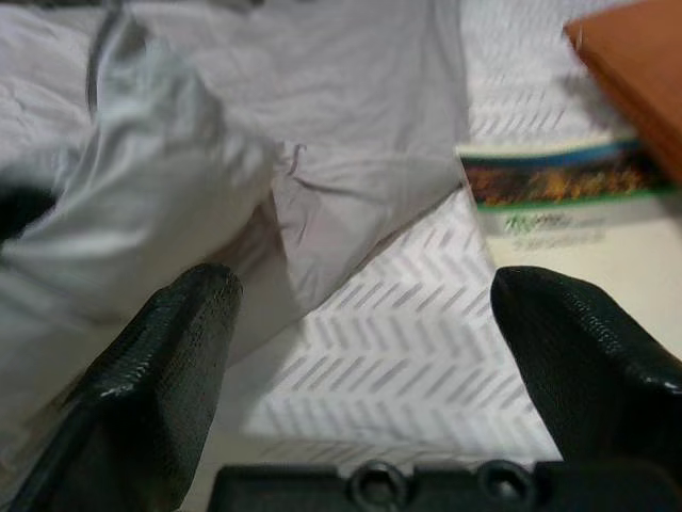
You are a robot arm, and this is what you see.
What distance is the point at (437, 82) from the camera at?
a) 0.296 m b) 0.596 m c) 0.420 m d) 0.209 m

b

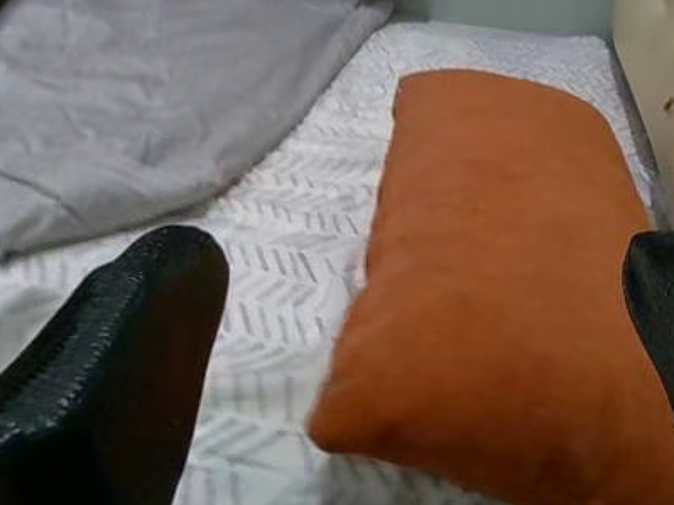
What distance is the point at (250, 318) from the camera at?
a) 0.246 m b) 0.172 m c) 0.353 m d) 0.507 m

d

